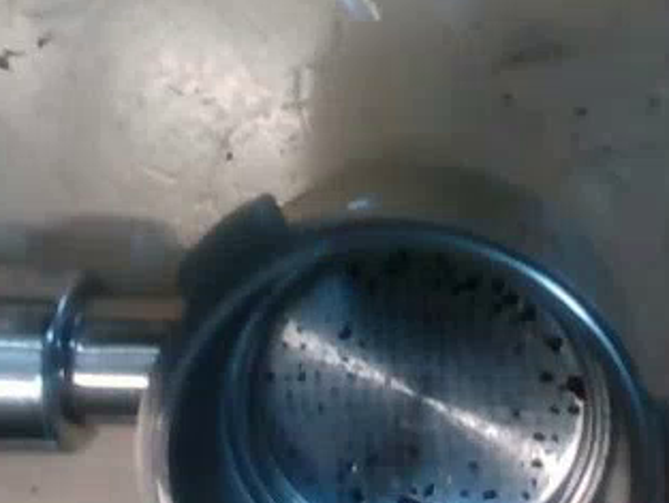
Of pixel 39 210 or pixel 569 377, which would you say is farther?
pixel 39 210

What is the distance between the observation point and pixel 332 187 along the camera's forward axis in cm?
17.8

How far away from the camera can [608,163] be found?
0.558 feet

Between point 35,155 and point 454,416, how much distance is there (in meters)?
0.072

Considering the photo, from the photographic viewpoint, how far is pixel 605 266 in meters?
0.174

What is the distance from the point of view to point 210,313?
146 mm

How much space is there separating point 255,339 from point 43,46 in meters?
0.056

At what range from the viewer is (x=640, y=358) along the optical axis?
0.583 feet

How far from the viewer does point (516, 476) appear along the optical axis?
165 millimetres

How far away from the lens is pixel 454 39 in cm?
17.0

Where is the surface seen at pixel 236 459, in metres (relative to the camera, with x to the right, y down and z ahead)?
(-0.012, 0.025, 0.161)

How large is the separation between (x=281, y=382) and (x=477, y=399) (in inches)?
0.97

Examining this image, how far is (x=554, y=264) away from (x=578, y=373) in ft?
0.071

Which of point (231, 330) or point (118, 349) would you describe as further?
point (118, 349)

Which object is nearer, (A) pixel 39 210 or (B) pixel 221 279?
(B) pixel 221 279

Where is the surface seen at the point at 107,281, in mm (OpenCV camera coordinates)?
(-33, 4, 193)

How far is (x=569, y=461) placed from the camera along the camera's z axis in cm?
16.3
